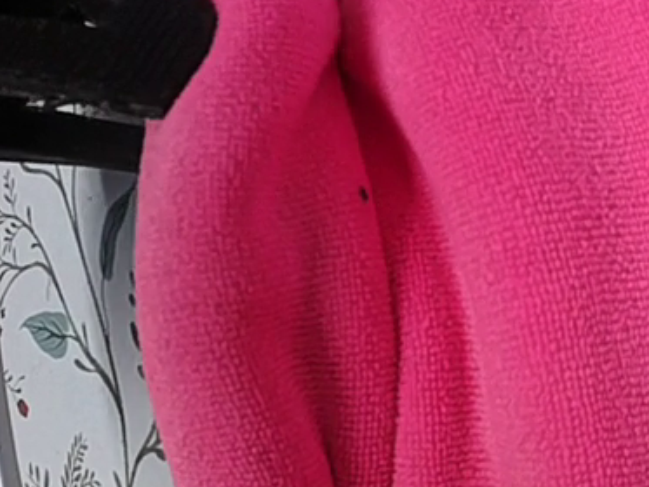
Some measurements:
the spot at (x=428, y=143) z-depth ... 9.5 cm.
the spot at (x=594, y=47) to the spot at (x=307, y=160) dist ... 5.0 cm.
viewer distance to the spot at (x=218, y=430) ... 7.9 cm.
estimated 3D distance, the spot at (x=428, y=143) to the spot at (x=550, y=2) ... 3.2 cm.
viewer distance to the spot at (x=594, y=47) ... 8.4 cm.
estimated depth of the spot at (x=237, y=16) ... 9.0 cm.
